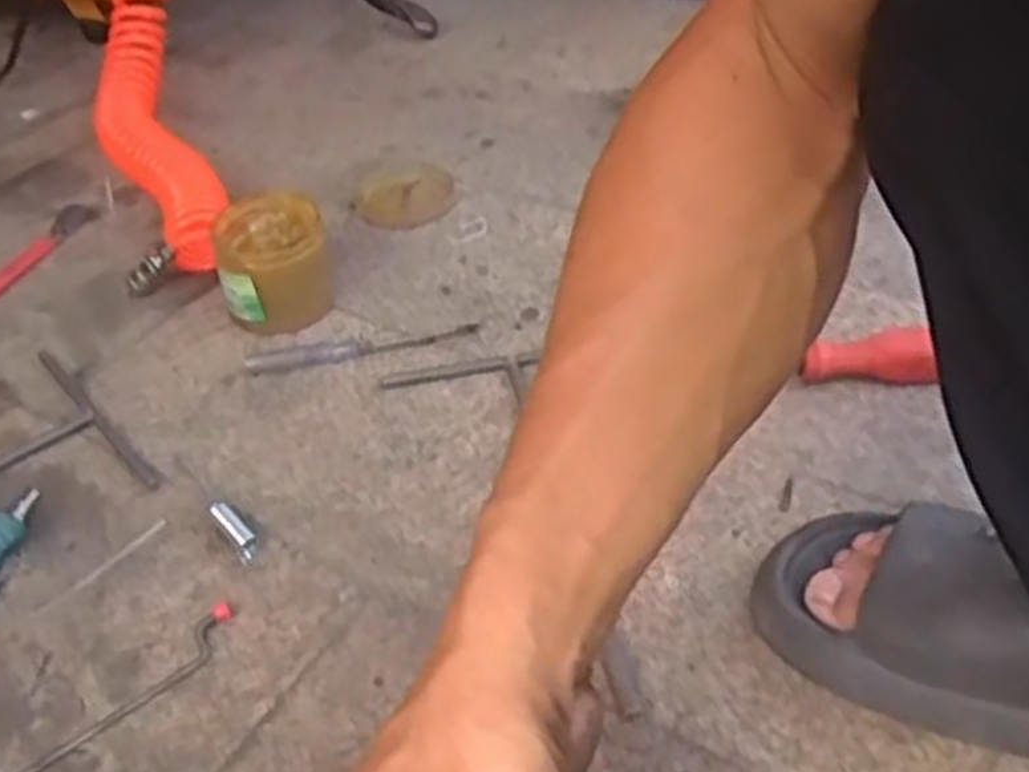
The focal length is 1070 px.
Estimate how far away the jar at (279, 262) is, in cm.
81.5
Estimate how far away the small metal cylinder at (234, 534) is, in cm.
65.0
